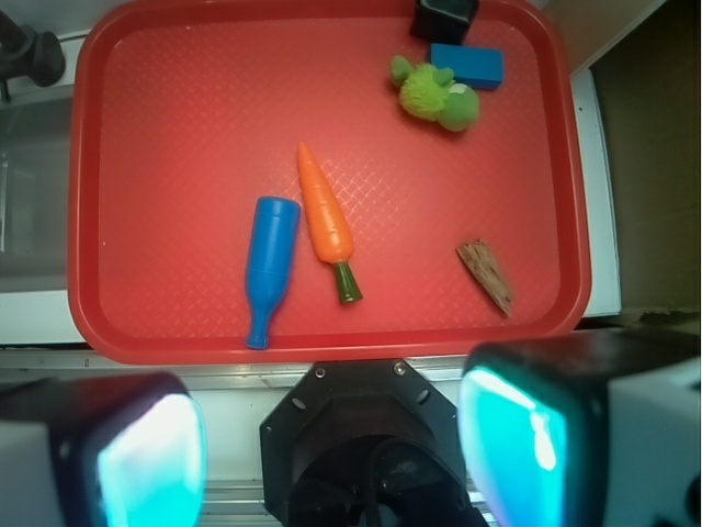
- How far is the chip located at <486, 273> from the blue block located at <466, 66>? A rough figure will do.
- 17 centimetres
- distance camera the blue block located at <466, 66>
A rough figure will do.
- Depth: 29 centimetres.
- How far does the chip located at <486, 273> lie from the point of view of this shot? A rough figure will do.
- That's 29 centimetres.
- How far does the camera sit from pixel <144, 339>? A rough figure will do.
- I'd estimate 29 centimetres.
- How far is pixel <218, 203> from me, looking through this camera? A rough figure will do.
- Roughly 30 centimetres from the viewpoint.
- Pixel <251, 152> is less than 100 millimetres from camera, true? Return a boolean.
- False
